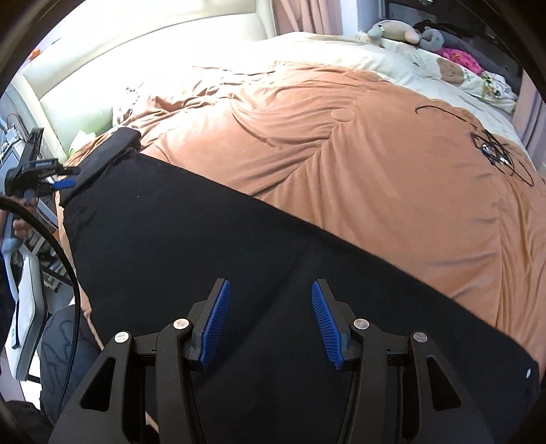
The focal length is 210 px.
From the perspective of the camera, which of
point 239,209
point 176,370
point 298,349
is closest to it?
point 176,370

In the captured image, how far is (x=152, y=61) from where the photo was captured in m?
0.590

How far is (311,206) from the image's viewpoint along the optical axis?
0.266 m

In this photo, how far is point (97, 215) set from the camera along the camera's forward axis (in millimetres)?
284

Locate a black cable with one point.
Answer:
(73,277)

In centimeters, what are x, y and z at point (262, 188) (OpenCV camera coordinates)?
(-0.8, -5.7, 29.5)

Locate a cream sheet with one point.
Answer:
(358, 51)

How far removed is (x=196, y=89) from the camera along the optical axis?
1.977 ft

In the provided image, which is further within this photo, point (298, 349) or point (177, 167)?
point (177, 167)

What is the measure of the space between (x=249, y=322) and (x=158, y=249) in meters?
0.139

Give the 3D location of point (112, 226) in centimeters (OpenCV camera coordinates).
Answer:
(-23.3, -0.6, 26.3)

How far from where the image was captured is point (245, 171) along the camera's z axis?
323mm

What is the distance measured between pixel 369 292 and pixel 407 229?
114 millimetres

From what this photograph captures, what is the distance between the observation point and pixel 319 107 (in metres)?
0.427

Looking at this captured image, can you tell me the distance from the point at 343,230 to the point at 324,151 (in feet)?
0.515

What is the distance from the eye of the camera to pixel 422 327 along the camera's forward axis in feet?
0.459

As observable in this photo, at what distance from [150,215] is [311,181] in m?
0.227

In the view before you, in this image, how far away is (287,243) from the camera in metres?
0.217

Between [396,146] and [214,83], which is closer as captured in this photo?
[396,146]
